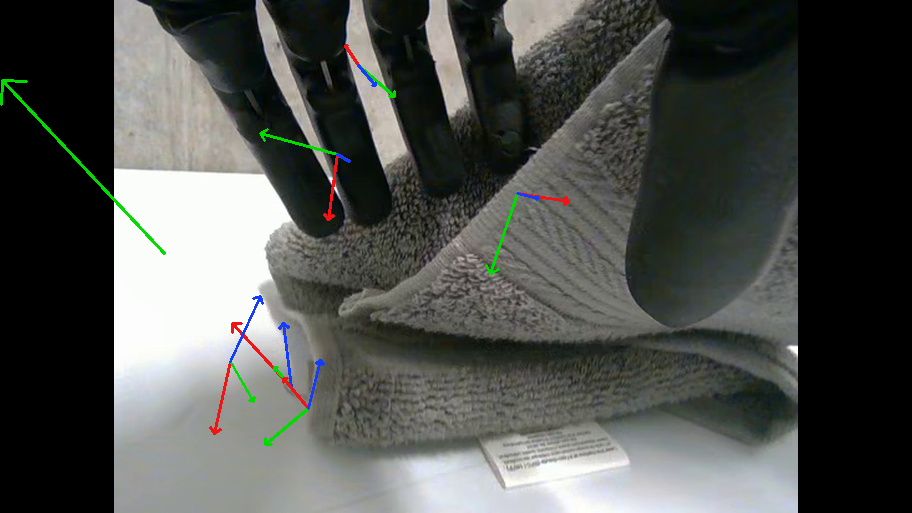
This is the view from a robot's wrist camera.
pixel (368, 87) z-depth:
0.64 metres
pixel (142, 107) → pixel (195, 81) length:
0.06 metres
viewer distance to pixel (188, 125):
0.55 metres
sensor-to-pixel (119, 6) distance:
0.49 metres
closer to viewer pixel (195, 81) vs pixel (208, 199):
Pixel (208, 199)
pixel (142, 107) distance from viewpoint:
0.53 metres
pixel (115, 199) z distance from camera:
0.43 metres
